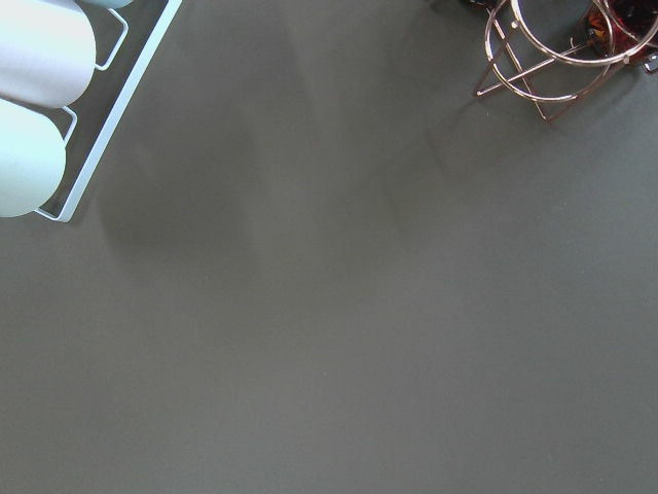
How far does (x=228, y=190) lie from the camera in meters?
0.40

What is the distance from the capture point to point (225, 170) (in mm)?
398

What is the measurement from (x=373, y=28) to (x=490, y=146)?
0.14 m

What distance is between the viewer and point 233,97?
0.40 m

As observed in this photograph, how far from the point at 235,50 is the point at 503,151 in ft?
0.78

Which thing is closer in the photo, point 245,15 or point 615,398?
point 615,398

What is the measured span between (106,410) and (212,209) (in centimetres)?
18.6

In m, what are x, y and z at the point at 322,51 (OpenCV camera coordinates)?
(-0.006, -0.165, 0.399)

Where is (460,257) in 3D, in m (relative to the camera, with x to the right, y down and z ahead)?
(0.103, 0.006, 0.379)

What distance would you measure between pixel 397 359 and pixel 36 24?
0.34 metres

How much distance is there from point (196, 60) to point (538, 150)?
292mm

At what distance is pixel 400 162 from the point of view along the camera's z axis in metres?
0.39

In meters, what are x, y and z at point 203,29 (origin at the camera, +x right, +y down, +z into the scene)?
(-0.108, -0.188, 0.407)

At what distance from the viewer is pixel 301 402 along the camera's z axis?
0.38m

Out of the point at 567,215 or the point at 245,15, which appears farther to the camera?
the point at 245,15

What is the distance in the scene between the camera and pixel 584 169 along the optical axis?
377 mm

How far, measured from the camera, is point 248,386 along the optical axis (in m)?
0.39

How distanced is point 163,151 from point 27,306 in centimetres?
17.4

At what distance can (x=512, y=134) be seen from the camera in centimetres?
38.3

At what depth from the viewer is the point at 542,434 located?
36.7cm
